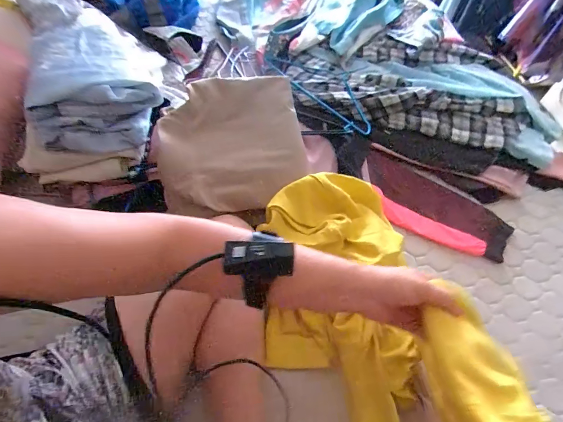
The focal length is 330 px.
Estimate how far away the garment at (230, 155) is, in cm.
59.7
